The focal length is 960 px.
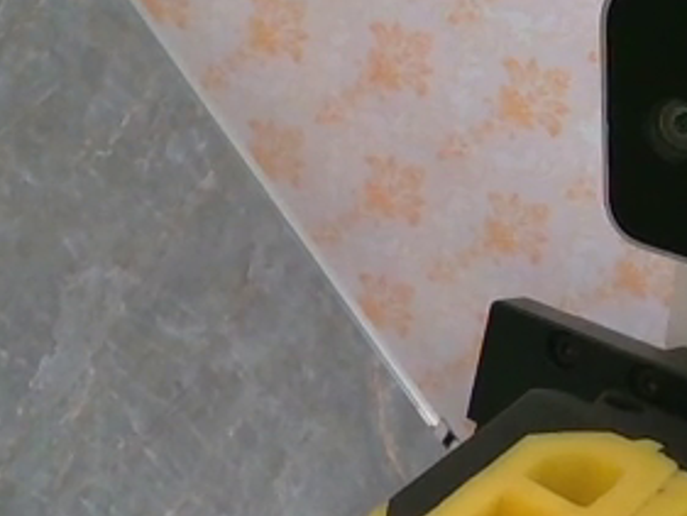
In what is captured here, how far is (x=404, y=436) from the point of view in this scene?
63.3cm

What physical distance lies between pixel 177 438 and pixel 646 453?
15.02 inches

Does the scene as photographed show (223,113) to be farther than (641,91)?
Yes

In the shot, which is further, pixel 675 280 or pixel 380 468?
pixel 380 468

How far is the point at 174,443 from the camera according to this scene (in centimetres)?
48.0

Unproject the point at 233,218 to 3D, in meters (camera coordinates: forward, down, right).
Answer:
(0.606, -0.024, -0.069)

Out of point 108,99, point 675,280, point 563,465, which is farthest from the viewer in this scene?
point 108,99

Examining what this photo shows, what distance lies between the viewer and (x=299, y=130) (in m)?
0.72

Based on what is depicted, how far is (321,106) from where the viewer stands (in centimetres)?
70.3

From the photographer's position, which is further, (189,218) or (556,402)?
(189,218)

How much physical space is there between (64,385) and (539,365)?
330mm

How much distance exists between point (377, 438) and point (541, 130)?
0.23 meters

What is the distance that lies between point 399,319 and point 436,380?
57 mm

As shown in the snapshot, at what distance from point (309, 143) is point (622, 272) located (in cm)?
24.4

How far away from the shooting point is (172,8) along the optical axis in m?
0.72

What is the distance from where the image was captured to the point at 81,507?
1.388 feet

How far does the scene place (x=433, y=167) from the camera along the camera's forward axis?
68.6 centimetres

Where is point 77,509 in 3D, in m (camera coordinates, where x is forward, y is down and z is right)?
(0.420, 0.111, -0.118)

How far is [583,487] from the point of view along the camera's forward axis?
128mm

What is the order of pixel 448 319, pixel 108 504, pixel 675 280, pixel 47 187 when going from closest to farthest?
1. pixel 675 280
2. pixel 108 504
3. pixel 47 187
4. pixel 448 319

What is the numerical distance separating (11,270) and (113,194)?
93 mm

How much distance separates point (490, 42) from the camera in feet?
2.09

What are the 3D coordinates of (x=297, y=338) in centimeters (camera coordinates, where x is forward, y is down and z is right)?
(59.6, 5.0, -2.9)
